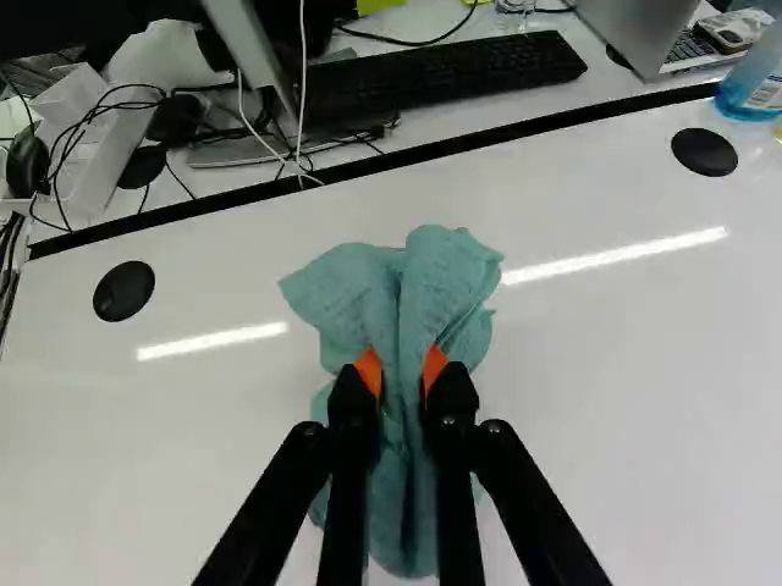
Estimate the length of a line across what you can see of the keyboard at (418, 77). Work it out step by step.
Actual span ≈ 42.2 cm
Edge pixels: (305, 97), (572, 50)
Apparent span = √((572 - 305)² + (97 - 50)²) = 271 px
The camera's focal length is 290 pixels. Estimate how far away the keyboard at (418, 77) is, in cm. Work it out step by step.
Depth = focal length × actual span / apparent span = 290 × 42.2 / 271 = 45.2 cm
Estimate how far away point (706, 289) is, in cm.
33.1
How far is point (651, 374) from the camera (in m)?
0.304
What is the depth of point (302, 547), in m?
0.275
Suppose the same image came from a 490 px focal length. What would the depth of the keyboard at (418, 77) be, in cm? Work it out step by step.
Depth = focal length × actual span / apparent span = 490 × 42.2 / 271 = 76.3 cm
